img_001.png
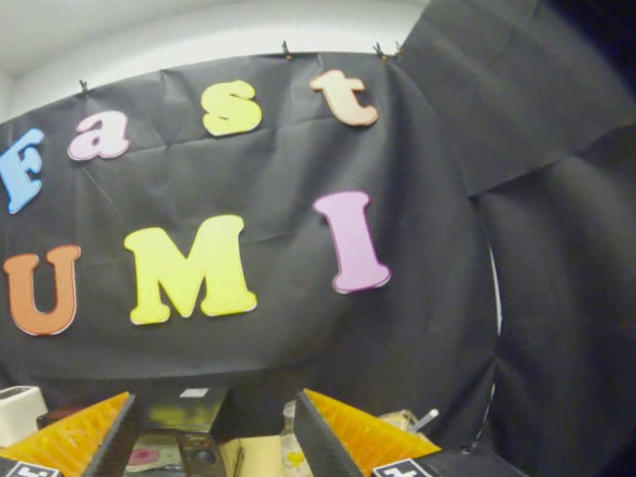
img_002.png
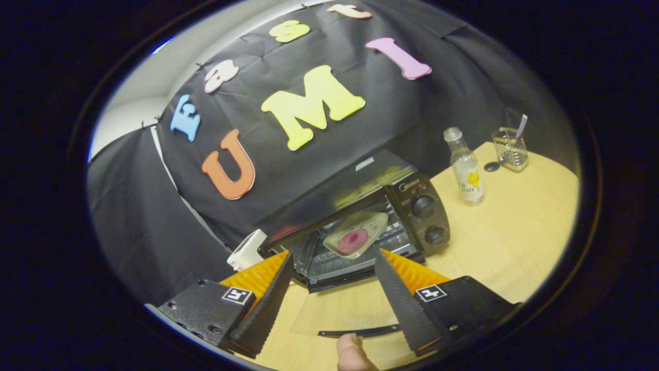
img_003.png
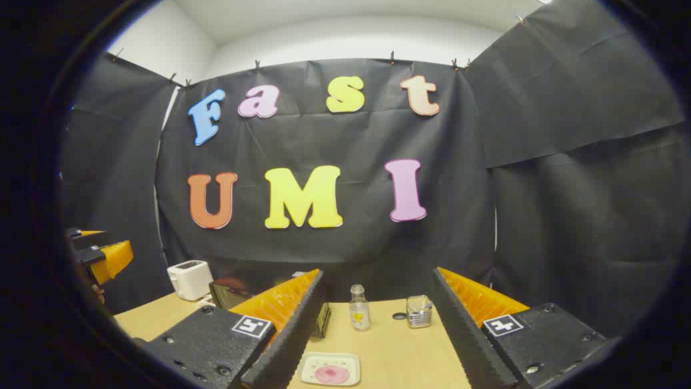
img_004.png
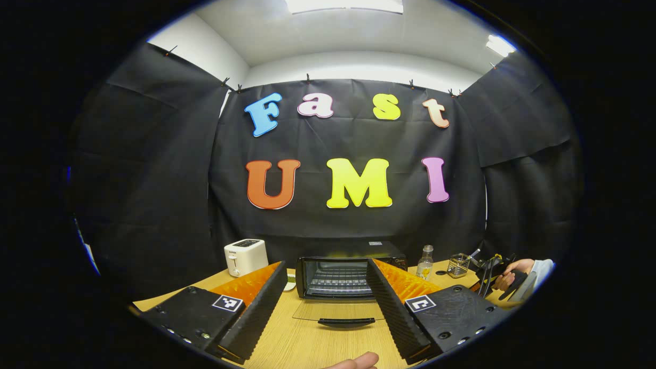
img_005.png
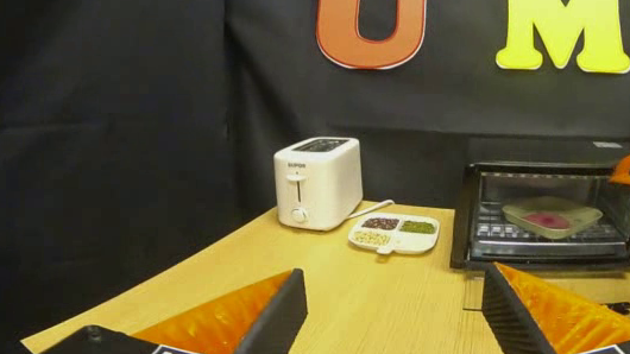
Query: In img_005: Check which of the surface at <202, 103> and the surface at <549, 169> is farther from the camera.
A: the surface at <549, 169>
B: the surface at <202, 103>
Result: B
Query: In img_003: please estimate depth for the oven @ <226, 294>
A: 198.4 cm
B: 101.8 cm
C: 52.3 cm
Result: C
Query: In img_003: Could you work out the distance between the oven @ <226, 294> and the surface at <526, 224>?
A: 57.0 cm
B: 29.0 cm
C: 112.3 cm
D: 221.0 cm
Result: C
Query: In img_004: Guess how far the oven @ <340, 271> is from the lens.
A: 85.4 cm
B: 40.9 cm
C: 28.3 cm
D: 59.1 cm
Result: D
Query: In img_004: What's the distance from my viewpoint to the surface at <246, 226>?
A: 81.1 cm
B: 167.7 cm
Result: A
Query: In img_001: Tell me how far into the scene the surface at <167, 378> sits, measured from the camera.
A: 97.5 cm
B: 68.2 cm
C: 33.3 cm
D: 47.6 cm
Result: B
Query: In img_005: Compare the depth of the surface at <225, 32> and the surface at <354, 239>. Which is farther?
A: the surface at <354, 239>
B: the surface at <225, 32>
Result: B
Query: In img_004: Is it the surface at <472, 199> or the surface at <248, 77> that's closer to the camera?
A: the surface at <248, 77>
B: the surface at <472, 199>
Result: B
